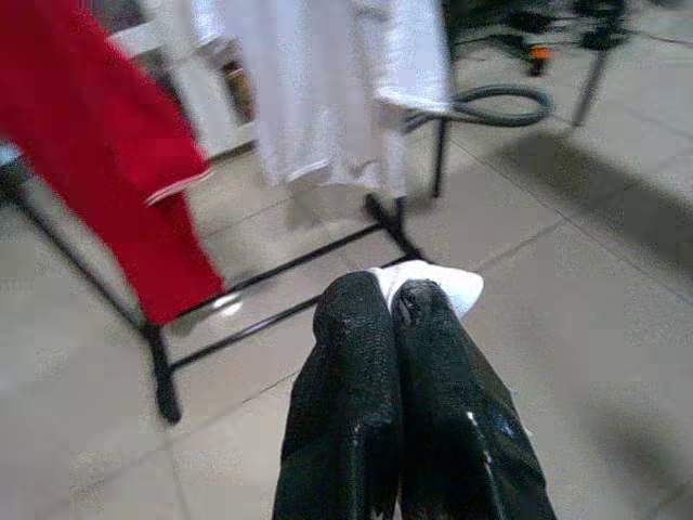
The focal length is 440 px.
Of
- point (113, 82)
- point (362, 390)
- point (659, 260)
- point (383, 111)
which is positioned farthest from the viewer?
point (659, 260)

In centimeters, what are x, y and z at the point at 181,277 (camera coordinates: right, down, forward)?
(-33.9, 3.9, 89.9)

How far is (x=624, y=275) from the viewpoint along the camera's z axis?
0.976 metres

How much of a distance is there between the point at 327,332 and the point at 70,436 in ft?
3.429

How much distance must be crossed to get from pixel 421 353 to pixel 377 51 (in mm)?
714

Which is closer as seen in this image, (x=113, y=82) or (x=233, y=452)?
(x=113, y=82)

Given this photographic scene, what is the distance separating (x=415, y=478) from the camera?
2.40 inches

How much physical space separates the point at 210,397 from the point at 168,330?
21.9cm

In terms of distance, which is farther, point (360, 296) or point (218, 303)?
point (218, 303)

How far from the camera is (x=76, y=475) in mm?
841

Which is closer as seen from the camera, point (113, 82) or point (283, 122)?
point (113, 82)

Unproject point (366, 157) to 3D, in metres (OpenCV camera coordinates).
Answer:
(0.034, -0.197, 0.869)

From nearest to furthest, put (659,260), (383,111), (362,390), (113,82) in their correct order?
(362,390), (113,82), (383,111), (659,260)

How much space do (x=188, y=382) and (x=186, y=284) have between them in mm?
206

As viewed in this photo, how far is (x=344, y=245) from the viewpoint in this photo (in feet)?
3.741

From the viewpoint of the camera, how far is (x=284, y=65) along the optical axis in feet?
2.581

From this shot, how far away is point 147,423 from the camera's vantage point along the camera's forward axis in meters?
0.881

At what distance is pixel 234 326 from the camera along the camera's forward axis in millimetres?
1010

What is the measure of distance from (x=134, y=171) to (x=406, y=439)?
2.058ft

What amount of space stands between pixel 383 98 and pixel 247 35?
0.888ft

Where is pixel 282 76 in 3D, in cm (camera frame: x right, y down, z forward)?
(-12.1, -33.0, 80.4)

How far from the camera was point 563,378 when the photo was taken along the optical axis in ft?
2.797

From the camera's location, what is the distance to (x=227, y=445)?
834 mm
